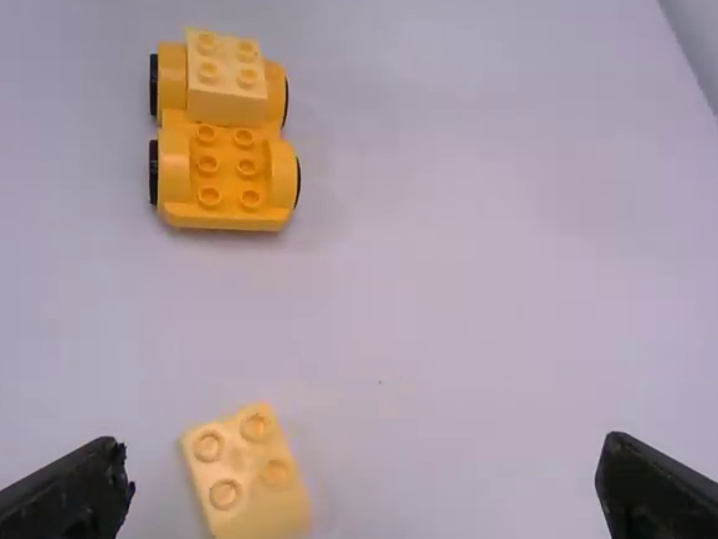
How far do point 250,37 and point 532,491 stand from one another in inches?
10.76

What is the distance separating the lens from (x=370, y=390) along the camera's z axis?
20.6cm

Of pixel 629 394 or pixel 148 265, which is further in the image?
pixel 629 394

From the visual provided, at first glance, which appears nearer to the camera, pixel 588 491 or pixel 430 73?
pixel 588 491

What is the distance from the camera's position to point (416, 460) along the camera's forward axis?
7.85 inches

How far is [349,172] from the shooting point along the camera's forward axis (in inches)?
10.10

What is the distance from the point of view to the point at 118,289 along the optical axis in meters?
0.188

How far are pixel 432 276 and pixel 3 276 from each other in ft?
0.593

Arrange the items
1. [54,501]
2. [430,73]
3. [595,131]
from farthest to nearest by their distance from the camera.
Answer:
[595,131] → [430,73] → [54,501]

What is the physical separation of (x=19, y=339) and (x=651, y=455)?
0.190 m

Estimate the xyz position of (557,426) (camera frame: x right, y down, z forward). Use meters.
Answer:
(0.096, 0.076, 0.232)

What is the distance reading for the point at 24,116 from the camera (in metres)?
0.207

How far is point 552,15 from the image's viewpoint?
0.414 meters

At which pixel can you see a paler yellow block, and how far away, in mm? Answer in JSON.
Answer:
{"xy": [227, 96], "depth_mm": 202}

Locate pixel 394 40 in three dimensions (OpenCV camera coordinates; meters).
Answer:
(0.023, -0.149, 0.320)

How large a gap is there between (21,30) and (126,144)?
7.5cm

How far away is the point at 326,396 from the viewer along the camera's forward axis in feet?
0.650

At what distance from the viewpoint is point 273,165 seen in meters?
0.203
